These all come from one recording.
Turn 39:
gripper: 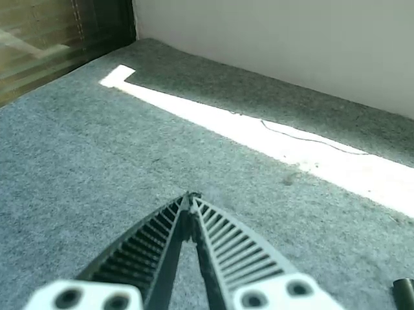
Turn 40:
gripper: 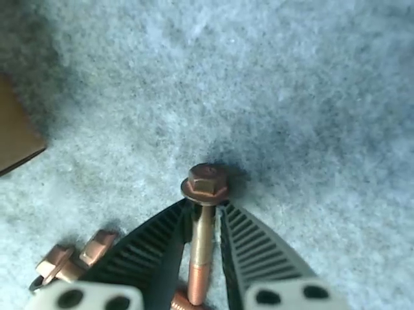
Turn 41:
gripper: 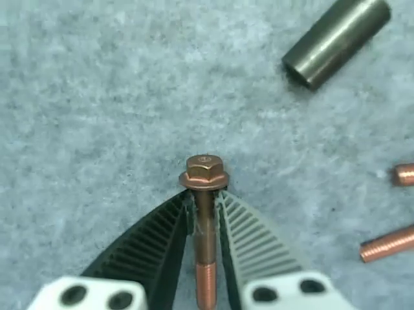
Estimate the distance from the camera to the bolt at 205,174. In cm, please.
About 11.5 cm.

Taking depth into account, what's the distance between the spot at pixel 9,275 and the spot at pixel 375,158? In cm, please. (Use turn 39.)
Around 42.4 cm.

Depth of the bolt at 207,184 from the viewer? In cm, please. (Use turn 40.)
Looks like 10.9 cm.

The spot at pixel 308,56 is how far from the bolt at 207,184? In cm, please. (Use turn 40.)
Just about 5.8 cm.

